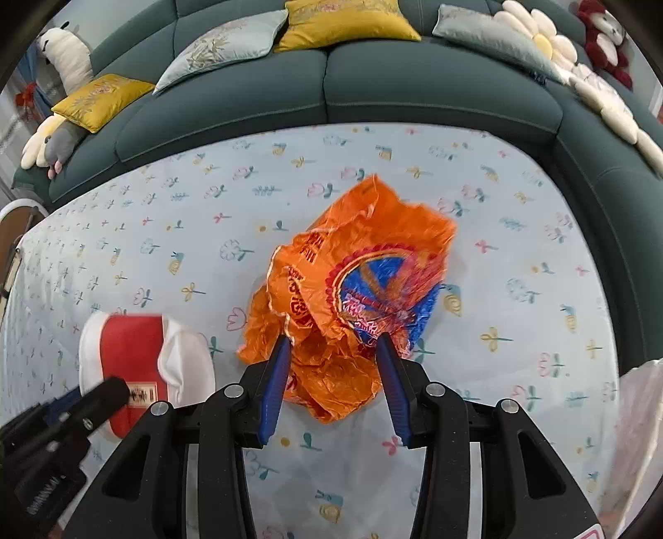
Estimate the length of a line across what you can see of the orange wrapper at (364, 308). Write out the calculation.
Actual size ≈ 8.6 cm
Edge pixels: (273, 253), (416, 339)
Size in pixels = √((416 − 273)² + (339 − 253)²) = 167 px
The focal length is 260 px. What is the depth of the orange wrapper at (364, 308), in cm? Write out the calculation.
Distance = focal length × actual size / size in pixels = 260 × 8.6 / 167 = 13.4 cm
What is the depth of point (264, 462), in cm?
10.9
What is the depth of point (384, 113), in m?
0.52
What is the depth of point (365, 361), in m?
0.12
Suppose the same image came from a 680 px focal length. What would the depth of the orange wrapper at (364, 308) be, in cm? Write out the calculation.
Distance = focal length × actual size / size in pixels = 680 × 8.6 / 167 = 35.0 cm
